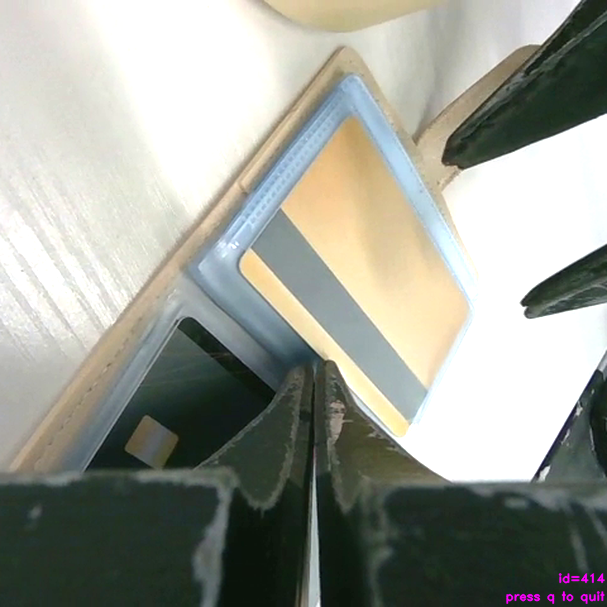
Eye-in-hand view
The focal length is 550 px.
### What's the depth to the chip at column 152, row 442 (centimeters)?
Approximately 11.6 centimetres.

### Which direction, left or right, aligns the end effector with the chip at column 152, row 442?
Hmm, left.

